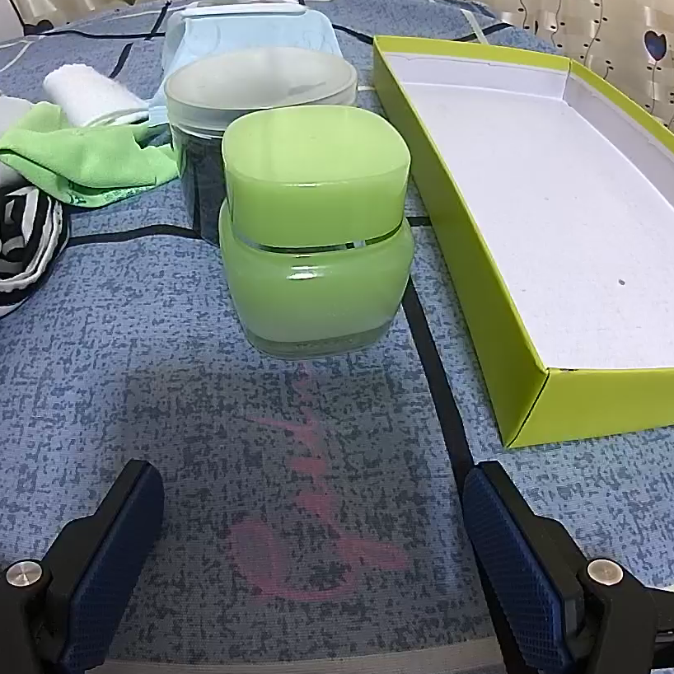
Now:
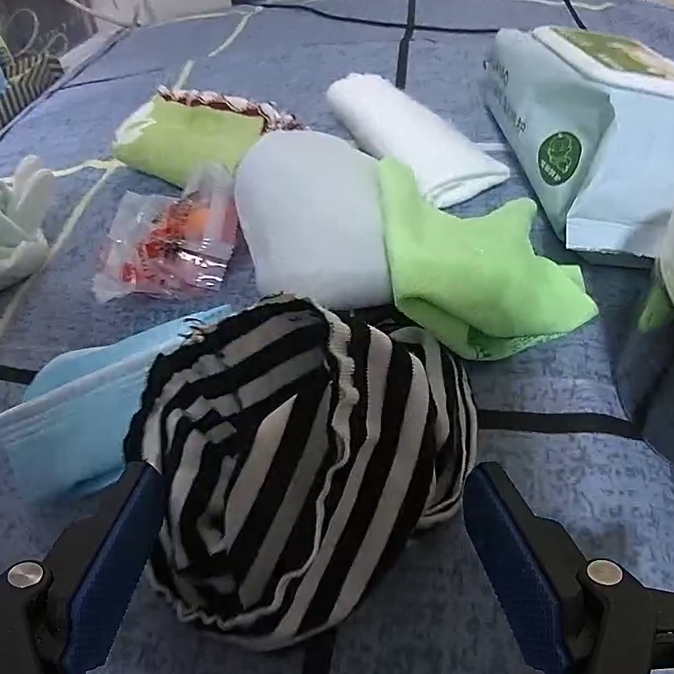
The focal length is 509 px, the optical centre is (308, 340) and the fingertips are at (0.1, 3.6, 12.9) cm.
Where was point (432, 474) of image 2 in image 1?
out of view
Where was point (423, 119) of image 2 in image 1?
[100, 85]
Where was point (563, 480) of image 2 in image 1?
[120, 263]
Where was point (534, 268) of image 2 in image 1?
[128, 148]
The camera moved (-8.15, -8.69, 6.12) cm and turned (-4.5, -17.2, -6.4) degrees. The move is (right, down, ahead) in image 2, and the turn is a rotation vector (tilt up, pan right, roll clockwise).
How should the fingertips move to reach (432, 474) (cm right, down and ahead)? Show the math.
In image 1: out of view, so can't triangulate
Estimated depth ≈ 11.0 cm
Right of the camera ≈ 2.8 cm
Down from the camera ≈ 3.0 cm
From the fingertips = (right, down, depth) − fingertips = (2.8, 3.0, 11.0) − (0.1, 3.6, 12.9) = (2.7, -0.6, -1.9) cm
If I closed now, would that point be between the fingertips? maybe
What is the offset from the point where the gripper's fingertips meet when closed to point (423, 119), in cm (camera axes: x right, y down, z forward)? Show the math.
In image 1: (100, 85)
Lens distortion: too large to triangulate
Estimated depth ≈ 22.2 cm
Right of the camera ≈ 5.5 cm
Down from the camera ≈ -10.6 cm
From the fingertips = (right, down, depth) − fingertips = (5.5, -10.6, 22.2) − (0.1, 3.6, 12.9) = (5.4, -14.2, 9.3) cm
If I closed now, would that point be between the fingertips? no
